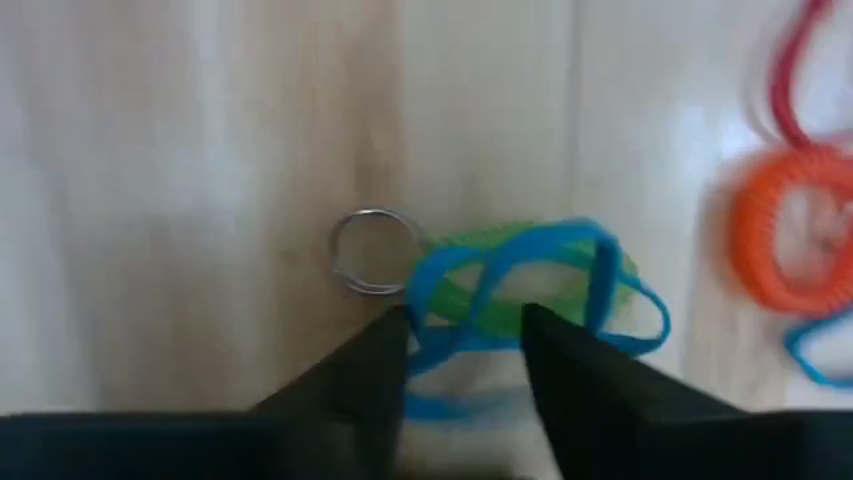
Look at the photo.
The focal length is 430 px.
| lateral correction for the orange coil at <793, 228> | Right. |
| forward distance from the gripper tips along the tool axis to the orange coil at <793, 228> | 3.1 cm. |
